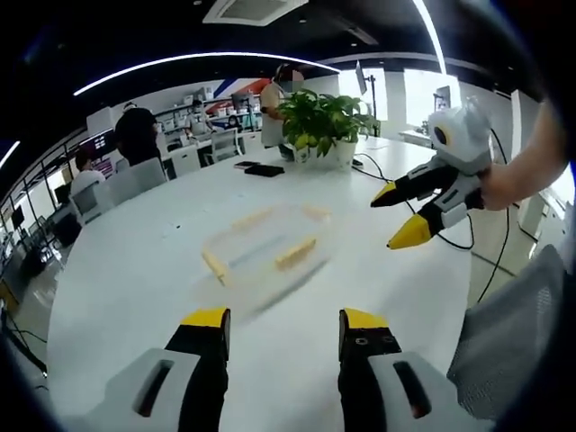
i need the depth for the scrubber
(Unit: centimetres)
scrubber not visible

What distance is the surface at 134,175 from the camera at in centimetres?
about 77.2 cm

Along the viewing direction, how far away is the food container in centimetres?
about 32.9 cm

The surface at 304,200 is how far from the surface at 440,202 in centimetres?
about 35.9 cm

